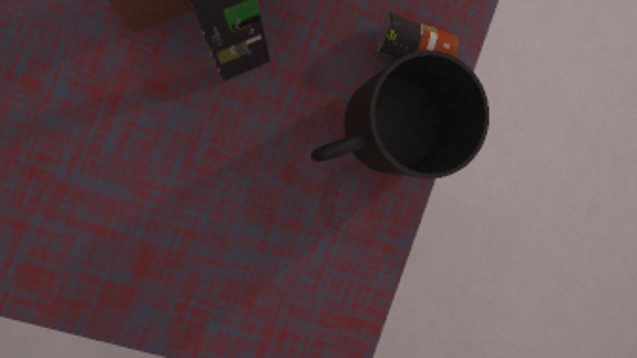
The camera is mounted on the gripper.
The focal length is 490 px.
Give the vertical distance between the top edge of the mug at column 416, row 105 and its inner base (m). 0.08 meters.
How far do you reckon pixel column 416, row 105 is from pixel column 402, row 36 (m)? 0.06 meters.
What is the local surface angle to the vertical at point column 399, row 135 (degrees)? 90 degrees.
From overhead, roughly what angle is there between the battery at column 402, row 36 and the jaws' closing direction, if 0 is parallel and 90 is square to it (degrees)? 15 degrees.
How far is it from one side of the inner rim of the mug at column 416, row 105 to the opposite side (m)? 0.08 meters.
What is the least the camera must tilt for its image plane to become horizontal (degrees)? 9 degrees.
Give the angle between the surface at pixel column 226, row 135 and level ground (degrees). 0 degrees.
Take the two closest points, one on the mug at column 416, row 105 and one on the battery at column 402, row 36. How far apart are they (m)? 0.01 meters.
